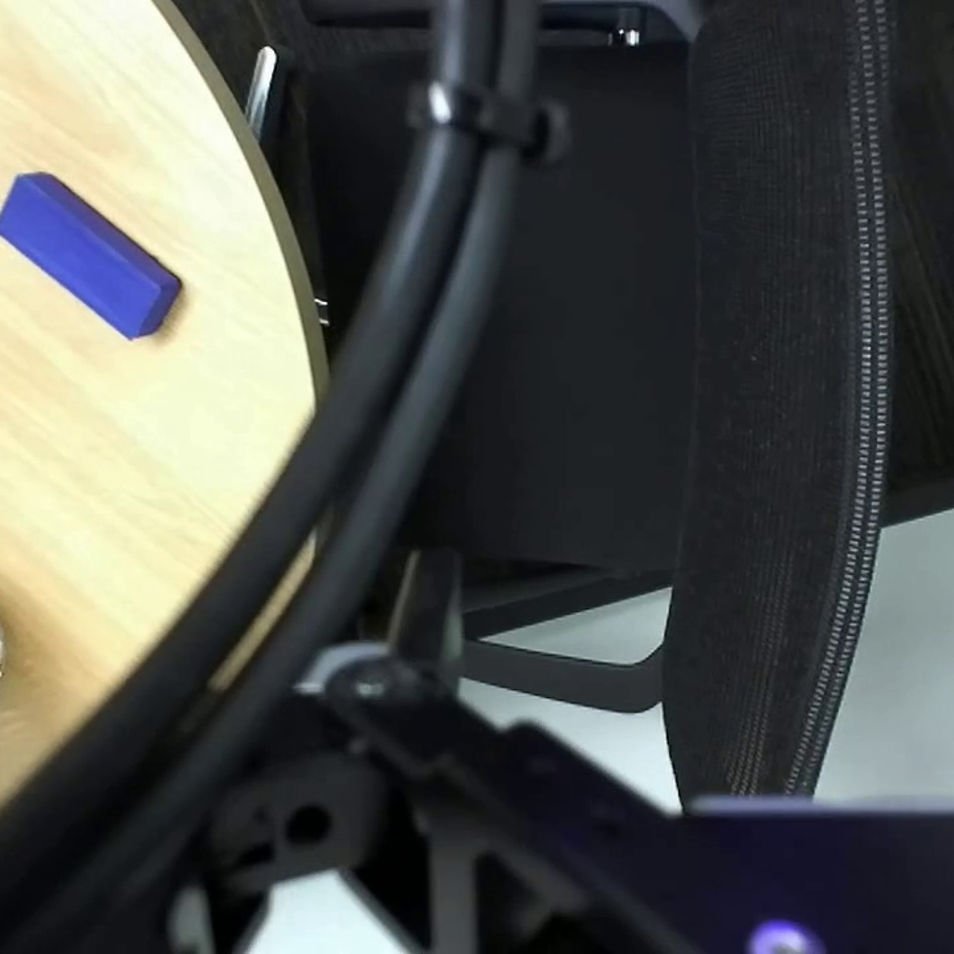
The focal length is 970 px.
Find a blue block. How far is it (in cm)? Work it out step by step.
Pixel: (60, 233)
Edge pixels: (62, 284), (110, 224)
Size in the image = √((110 - 62)² + (284 - 224)²) = 77 px
Real size ≈ 5.4 cm
Depth = focal length × real size / size in the image = 970 × 5.4 / 77 = 68.0 cm
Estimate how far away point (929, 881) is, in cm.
8.7
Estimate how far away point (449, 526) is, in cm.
98.3
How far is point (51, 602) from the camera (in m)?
0.812
